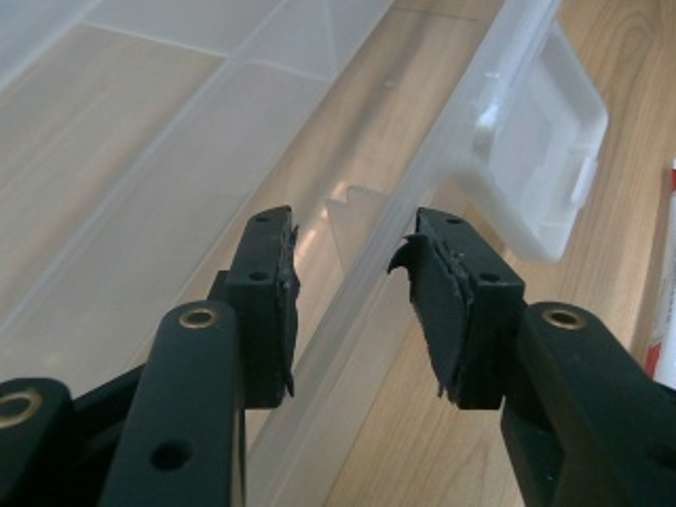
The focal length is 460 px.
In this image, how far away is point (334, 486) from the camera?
0.165 meters

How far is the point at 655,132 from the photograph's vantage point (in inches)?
8.89

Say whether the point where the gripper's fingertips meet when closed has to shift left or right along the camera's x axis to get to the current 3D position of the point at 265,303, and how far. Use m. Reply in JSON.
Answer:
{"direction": "left", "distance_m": 0.018}

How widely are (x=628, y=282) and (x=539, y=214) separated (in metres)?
0.076

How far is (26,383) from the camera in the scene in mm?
61

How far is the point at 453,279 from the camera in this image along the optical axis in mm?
84

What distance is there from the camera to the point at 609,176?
21.6cm

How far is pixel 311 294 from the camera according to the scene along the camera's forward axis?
20.5 centimetres

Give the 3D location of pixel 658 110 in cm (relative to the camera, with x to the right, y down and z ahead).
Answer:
(15.9, -7.1, 23.2)

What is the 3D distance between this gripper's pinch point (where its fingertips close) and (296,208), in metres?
0.124

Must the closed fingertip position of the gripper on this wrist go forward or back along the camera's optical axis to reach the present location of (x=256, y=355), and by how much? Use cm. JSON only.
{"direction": "back", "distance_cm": 3.1}

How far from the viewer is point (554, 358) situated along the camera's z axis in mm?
65

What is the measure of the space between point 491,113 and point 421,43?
18.9 cm

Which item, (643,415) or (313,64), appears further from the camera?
(313,64)

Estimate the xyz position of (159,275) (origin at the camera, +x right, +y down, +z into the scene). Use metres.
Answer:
(-0.087, 0.011, 0.221)

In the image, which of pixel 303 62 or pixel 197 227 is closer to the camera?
pixel 197 227

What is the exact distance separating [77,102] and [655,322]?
0.341 m

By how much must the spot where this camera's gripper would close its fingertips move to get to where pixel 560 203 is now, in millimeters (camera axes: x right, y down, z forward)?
(67, -18, 40)

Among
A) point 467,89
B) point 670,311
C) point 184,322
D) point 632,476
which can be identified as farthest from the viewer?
point 670,311

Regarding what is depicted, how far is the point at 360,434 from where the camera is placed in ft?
0.567

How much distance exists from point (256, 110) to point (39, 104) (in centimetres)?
15.7

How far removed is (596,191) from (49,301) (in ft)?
0.876

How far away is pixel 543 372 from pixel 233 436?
0.143ft

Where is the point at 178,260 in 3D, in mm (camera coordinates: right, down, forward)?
(-79, 4, 223)

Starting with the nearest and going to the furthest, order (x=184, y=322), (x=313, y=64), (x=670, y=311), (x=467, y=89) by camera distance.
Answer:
(x=184, y=322), (x=467, y=89), (x=670, y=311), (x=313, y=64)

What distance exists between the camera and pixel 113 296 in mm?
218

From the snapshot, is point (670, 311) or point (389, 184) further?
point (389, 184)
